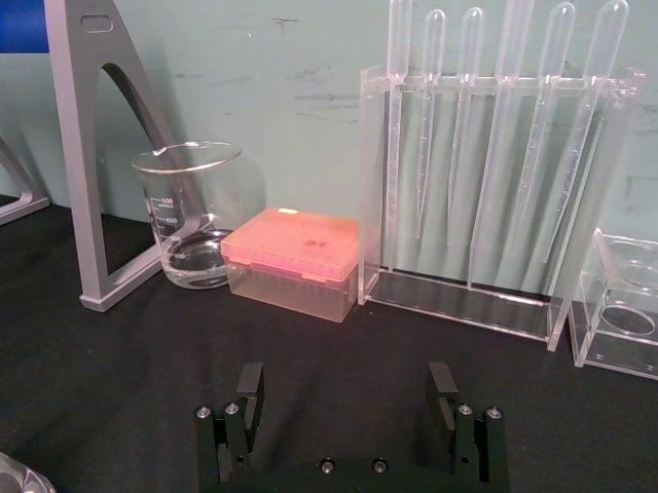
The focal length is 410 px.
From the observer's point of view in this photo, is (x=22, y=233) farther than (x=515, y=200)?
Yes

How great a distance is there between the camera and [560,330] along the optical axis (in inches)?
11.37

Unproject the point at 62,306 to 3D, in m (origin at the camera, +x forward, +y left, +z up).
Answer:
(0.362, 0.238, -0.054)

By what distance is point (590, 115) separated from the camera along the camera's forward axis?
260 millimetres

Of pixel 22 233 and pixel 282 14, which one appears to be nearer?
pixel 282 14

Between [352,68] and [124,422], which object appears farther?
[352,68]

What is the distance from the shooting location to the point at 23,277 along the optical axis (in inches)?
15.94

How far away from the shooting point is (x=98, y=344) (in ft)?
1.040

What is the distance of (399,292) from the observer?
0.361 meters

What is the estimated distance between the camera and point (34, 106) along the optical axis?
503 millimetres

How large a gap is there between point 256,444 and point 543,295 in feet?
0.874

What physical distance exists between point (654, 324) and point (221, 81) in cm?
40.2

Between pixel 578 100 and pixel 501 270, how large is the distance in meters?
0.148

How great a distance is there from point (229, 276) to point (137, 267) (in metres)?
0.102

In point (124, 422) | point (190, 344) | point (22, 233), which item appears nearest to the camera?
point (124, 422)

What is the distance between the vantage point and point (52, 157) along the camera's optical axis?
535mm

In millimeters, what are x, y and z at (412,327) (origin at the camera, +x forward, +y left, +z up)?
(322, -69, -64)

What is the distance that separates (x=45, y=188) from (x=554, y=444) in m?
0.658

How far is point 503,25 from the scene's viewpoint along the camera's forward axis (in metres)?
0.274

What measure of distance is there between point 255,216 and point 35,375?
0.232 m

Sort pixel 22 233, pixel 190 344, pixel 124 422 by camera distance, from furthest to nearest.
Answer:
pixel 22 233 > pixel 190 344 > pixel 124 422

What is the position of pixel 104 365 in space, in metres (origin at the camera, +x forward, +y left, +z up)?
(0.297, 0.164, -0.088)

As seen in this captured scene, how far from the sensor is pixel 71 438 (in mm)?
245
